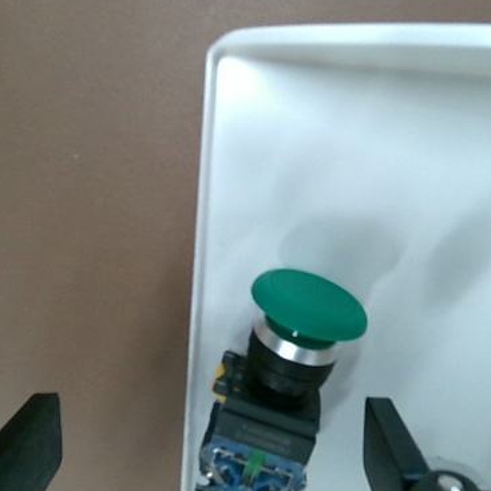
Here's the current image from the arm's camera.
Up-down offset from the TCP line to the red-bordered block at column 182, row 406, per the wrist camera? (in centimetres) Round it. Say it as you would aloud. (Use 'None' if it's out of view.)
None
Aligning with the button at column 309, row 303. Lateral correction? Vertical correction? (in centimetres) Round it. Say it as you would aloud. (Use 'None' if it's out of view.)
Right three centimetres, up three centimetres
